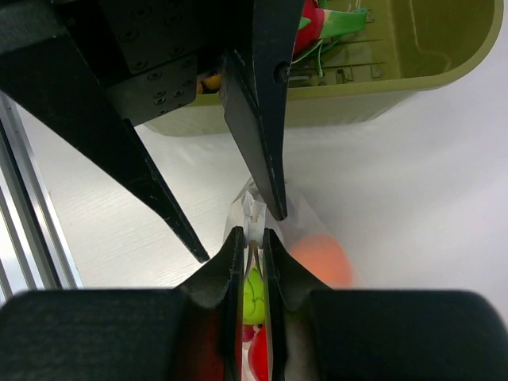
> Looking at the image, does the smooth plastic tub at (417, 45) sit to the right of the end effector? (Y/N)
Y
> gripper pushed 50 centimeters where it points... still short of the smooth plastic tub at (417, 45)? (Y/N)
N
